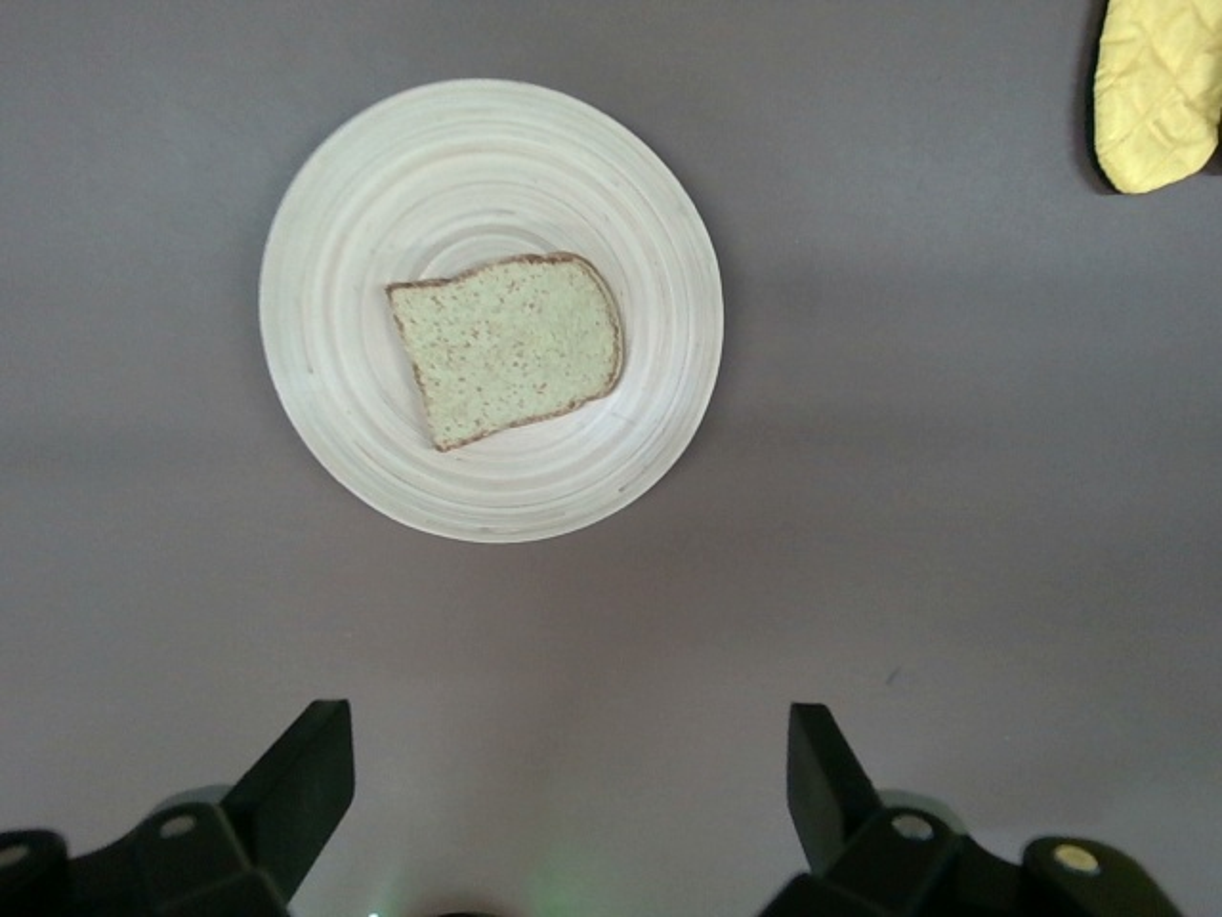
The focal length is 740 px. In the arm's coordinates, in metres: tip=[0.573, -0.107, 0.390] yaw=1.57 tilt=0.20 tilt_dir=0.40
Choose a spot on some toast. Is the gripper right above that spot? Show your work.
Toast: at (506, 348)
Where the gripper would land: (559, 412)
Gap right in the image ≈ -0.034 m
Gap up in the image ≈ 0.046 m
Image right, in the arm's axes = (cos(yaw), sin(yaw)) = (cos(1.57), sin(1.57)) = (0.001, 1.000)
Image up, in the arm's axes = (-sin(yaw), cos(yaw)) = (-1.000, 0.001)
Move = gap right × image right + gap up × image up = -0.034 × (0.001, 1.000) + 0.046 × (-1.000, 0.001) = (-0.046, -0.034) m
Goal = tip + move = (0.573, -0.107) + (-0.046, -0.034) = (0.527, -0.141) m
Length of the move = √((-0.046)² + (-0.034)²) = 0.057 m
Lined up (within 0.02 m)? 0.057 ≥ 0.02, so no
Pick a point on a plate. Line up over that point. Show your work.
Plate: at (344, 232)
Where the gripper would land: (559, 412)
Gap right in the image ≈ -0.134 m
Gap up in the image ≈ 0.124 m
Image right, in the arm's axes = (cos(yaw), sin(yaw)) = (cos(1.57), sin(1.57)) = (0.001, 1.000)
Image up, in the arm's axes = (-sin(yaw), cos(yaw)) = (-1.000, 0.001)
Move = gap right × image right + gap up × image up = -0.134 × (0.001, 1.000) + 0.124 × (-1.000, 0.001) = (-0.124, -0.134) m
Goal = tip + move = (0.573, -0.107) + (-0.124, -0.134) = (0.449, -0.241) m
Length of the move = √((-0.124)² + (-0.134)²) = 0.183 m
Lined up already (within 0.02 m)? 0.183 ≥ 0.02, so no
